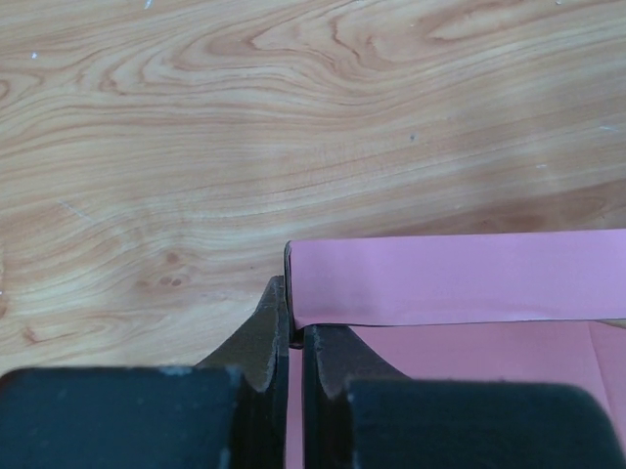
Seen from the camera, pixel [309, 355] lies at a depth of 3.3 inches.
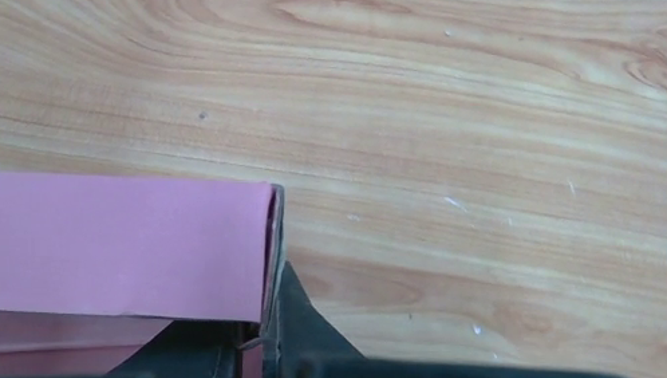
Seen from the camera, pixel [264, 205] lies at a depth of 3.6 inches.
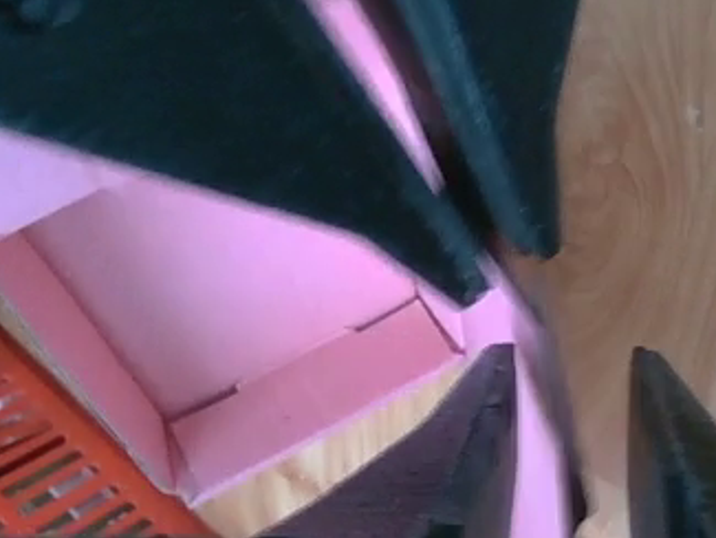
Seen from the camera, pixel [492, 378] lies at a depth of 5.0 inches.
